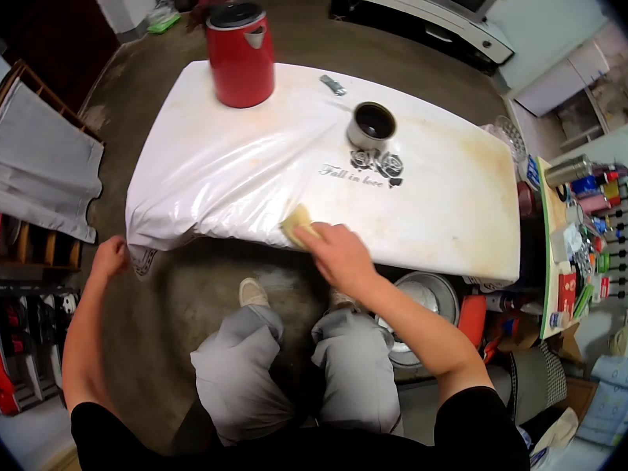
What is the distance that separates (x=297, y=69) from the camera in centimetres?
50.3

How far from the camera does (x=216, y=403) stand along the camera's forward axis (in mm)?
333

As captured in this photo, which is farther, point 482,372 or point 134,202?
point 134,202

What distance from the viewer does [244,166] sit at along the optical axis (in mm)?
461

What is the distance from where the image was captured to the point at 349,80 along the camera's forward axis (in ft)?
1.74

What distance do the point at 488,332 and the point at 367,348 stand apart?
1012mm

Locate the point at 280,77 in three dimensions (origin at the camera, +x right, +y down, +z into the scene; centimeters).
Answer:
(-8.1, -38.5, 49.7)

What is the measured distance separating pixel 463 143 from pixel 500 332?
35.09 inches

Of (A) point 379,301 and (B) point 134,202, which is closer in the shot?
(A) point 379,301

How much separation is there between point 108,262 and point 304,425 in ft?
1.79

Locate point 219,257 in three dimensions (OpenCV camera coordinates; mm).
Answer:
(-367, 86, 889)

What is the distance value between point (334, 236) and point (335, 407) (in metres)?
0.33

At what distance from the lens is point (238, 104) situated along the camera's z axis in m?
0.45

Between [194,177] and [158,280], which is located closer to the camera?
[194,177]

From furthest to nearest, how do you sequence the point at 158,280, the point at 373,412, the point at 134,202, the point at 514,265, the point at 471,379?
the point at 158,280 → the point at 514,265 → the point at 134,202 → the point at 373,412 → the point at 471,379

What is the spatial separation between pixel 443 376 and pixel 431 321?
0.10 meters

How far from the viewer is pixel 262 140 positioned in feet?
1.55

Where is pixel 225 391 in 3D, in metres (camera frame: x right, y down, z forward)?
(-0.155, 0.272, 0.339)

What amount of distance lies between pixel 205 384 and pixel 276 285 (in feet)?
1.81

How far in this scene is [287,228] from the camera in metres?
0.44

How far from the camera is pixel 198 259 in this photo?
0.88 m

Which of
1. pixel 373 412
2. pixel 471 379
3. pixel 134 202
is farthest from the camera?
pixel 134 202

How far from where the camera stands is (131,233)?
449 millimetres
